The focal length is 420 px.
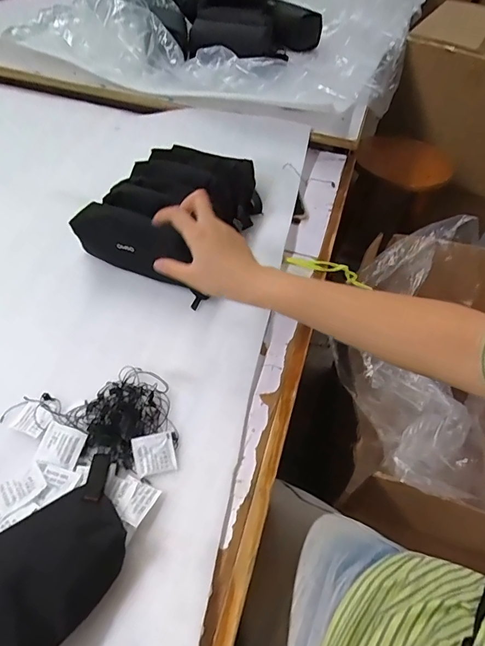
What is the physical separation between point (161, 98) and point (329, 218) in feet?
1.51

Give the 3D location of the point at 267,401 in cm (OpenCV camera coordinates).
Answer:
(3.0, 9.2, 49.1)

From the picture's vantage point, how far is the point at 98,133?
92.9cm

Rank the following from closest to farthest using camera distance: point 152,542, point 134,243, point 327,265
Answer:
point 152,542
point 134,243
point 327,265

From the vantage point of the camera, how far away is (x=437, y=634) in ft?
1.09

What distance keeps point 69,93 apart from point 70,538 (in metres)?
0.94

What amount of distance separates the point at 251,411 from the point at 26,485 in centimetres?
24.0

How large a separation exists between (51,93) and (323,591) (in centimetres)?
106.9

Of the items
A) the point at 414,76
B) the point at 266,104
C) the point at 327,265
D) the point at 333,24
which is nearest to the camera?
the point at 327,265

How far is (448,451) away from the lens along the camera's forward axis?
0.61 m

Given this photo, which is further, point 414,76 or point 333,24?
point 414,76

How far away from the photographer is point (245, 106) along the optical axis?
842mm

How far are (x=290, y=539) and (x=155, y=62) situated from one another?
946mm

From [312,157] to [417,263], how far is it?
0.34 m

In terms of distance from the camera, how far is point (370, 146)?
1290 millimetres

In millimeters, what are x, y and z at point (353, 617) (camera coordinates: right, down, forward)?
(103, 275, 391)

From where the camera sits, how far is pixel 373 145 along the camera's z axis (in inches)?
51.11

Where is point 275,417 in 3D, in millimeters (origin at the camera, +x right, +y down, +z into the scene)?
(37, 108, 479)

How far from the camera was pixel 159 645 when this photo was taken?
33.9cm

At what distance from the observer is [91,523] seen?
14.33 inches

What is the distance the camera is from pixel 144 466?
427mm

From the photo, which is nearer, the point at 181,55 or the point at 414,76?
the point at 181,55

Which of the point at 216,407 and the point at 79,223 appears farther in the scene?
the point at 79,223
